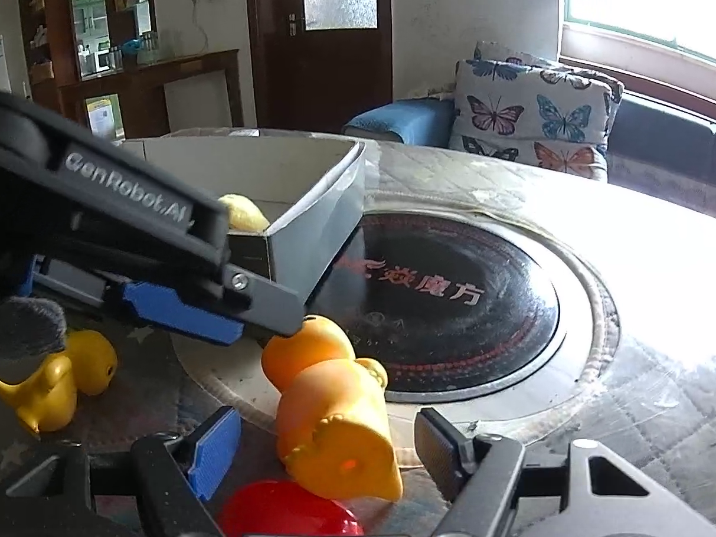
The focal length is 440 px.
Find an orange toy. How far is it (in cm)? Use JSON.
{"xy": [334, 442], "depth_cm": 14.3}
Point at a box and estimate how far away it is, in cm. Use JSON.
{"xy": [285, 182], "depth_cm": 39.8}
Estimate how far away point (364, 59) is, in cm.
206.1
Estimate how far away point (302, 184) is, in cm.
39.3
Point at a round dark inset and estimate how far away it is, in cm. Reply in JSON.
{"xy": [440, 298], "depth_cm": 29.5}
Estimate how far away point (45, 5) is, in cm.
268.4
